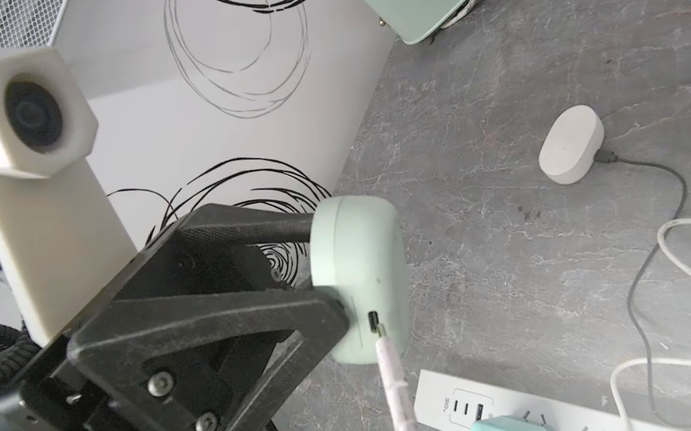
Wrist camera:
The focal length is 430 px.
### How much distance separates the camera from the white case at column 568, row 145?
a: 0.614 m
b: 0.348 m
b: 0.348 m

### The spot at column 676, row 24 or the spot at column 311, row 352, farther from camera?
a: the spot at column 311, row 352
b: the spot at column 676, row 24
b: the spot at column 676, row 24

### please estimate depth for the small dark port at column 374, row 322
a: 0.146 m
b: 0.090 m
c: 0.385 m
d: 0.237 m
a: 0.146 m

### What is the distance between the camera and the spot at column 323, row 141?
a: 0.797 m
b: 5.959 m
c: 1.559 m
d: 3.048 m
a: 0.797 m

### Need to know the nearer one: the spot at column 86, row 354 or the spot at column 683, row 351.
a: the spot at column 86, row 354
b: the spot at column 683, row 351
a: the spot at column 86, row 354

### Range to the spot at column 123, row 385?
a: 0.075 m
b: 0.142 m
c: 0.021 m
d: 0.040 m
b: 0.142 m

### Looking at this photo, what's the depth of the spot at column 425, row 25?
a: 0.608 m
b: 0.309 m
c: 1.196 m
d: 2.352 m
a: 0.608 m

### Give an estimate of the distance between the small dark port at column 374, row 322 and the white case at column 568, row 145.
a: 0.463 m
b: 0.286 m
b: 0.286 m

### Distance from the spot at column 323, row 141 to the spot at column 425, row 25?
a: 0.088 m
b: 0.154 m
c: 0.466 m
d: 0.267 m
d: 0.267 m

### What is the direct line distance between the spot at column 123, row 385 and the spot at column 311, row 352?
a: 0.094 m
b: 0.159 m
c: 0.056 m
c: 0.056 m

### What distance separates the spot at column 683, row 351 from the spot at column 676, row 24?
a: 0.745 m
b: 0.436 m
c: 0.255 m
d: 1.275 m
c: 0.255 m

